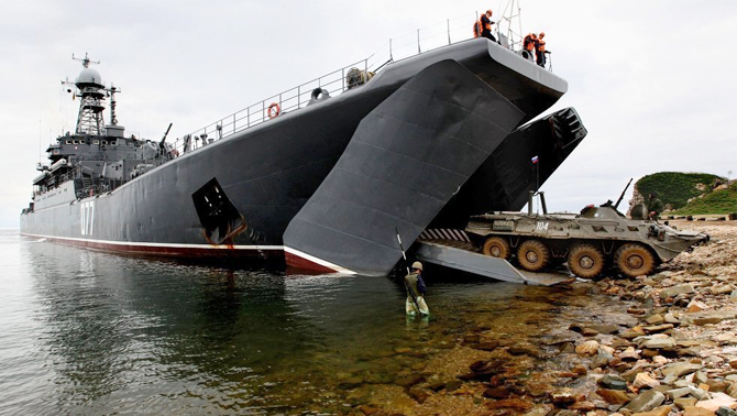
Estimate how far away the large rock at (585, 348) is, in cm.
591.0
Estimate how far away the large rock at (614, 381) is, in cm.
461.3
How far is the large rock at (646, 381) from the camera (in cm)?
439.1
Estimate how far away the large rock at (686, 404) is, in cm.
366.8
